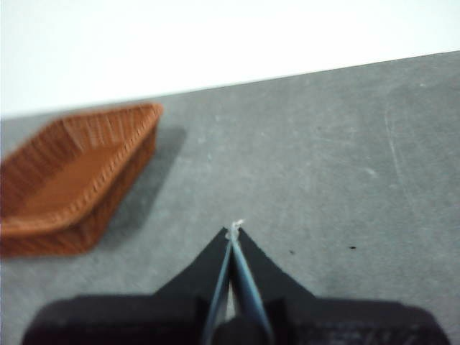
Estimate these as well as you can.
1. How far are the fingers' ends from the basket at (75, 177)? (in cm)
I'd put it at 41.1cm.
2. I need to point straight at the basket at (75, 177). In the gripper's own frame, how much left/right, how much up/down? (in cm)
It's 23.1cm to the left and 10.7cm down in the gripper's frame.
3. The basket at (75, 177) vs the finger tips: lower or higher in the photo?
In the photo, the basket at (75, 177) appears higher than the finger tips.
